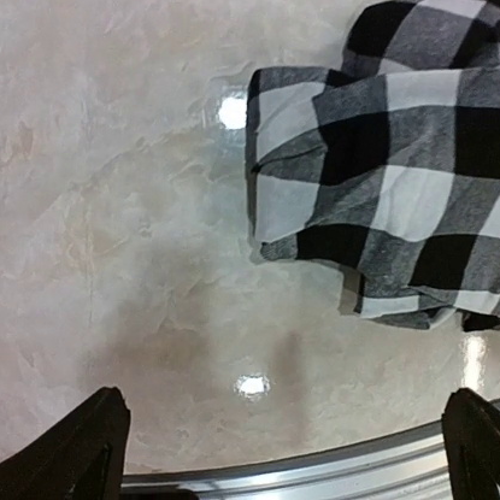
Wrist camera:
Compared with the jaws, the cloth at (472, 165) is off to the right.
To line the gripper up with the cloth in its own frame, it must move 1.0 in up.
Relative to the camera, the cloth sits at a depth of 7.6 in.
